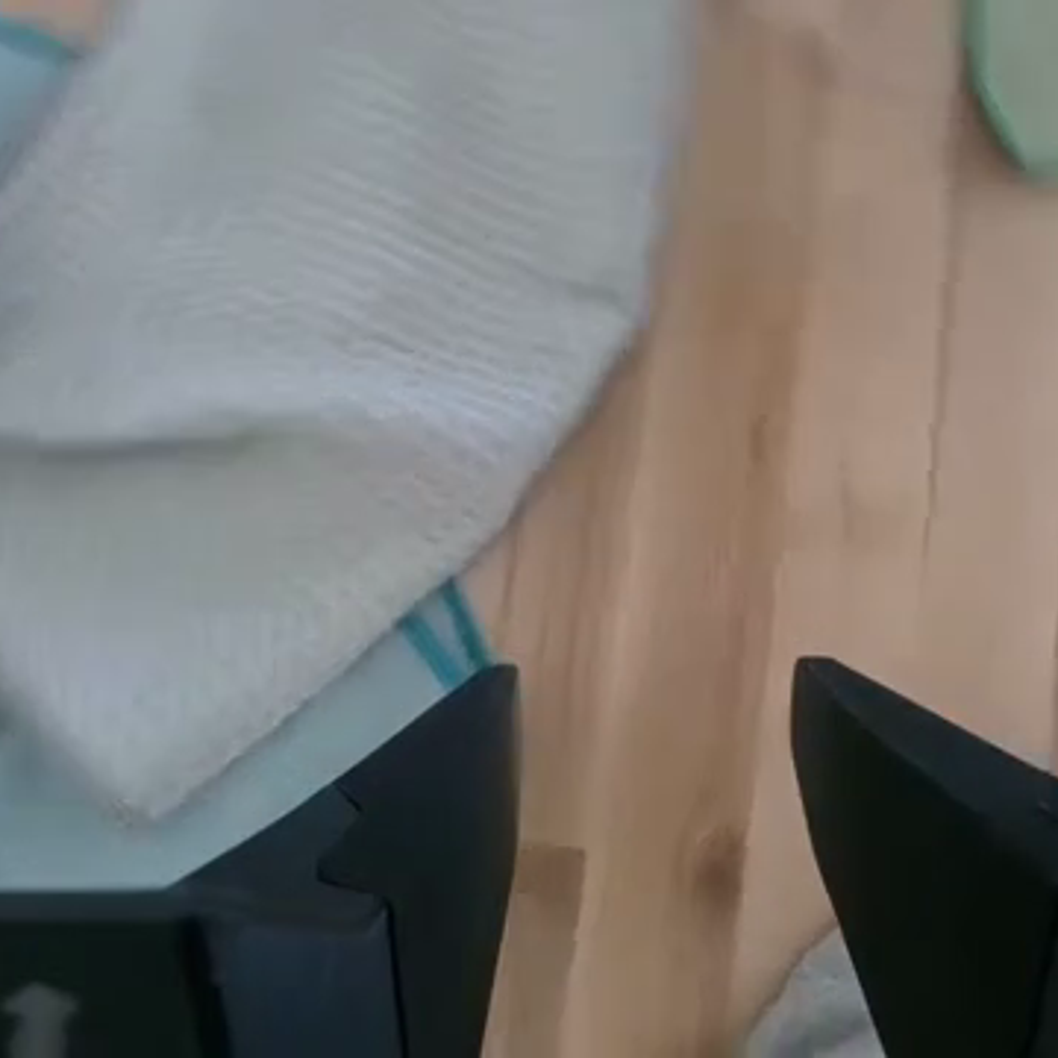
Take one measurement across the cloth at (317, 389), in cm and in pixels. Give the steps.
Real span ≈ 18.1 cm
Edge pixels: (70, 83), (461, 568)
Span in the image = √((461 − 70)² + (568 − 83)²) = 623 px
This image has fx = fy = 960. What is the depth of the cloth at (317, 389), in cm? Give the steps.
Distance from the camera = focal length × real span / span in the image = 960 × 18.1 / 623 = 27.9 cm
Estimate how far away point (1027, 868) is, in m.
0.061
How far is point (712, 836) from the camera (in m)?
0.258
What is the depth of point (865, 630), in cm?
27.3
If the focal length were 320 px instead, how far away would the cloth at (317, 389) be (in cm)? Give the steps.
Distance from the camera = focal length × real span / span in the image = 320 × 18.1 / 623 = 9.3 cm
